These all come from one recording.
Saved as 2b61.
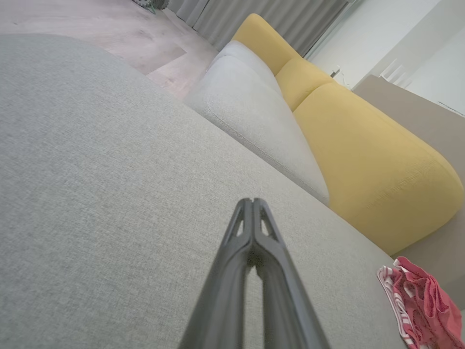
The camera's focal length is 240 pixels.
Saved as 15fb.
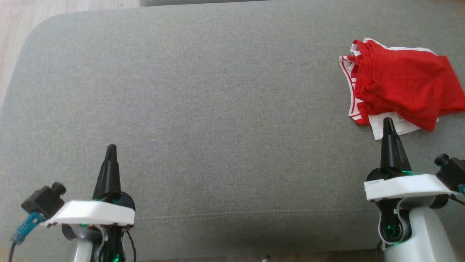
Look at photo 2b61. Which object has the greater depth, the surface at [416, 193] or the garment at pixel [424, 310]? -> The surface at [416, 193] is more distant.
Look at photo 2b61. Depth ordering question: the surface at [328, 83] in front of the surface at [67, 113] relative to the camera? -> no
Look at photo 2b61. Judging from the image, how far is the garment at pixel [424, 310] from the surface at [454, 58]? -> Somewhere around 192.3 centimetres.
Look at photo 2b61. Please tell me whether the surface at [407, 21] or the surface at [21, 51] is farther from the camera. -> The surface at [407, 21] is farther.
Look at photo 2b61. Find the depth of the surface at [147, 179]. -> Its depth is about 25.1 centimetres.
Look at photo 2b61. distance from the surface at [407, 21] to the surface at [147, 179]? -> The distance is about 231.7 centimetres.
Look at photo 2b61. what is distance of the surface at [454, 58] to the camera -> The camera is 146.5 centimetres from the surface at [454, 58].
